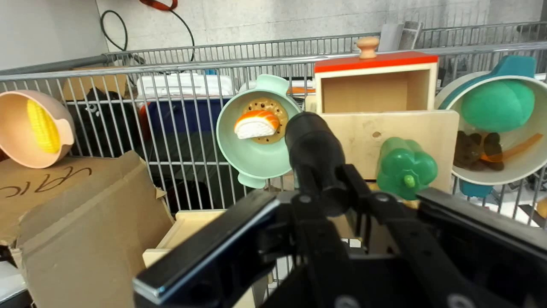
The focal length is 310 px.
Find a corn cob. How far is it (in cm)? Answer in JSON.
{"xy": [43, 125], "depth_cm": 47.1}
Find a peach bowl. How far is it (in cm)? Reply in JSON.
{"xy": [14, 128], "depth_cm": 48.3}
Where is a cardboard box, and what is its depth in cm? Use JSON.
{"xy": [94, 231], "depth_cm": 40.5}
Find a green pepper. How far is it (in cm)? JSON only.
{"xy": [408, 167], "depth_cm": 26.1}
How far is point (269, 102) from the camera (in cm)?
41.7
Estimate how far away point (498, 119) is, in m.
0.335
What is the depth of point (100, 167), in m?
0.476
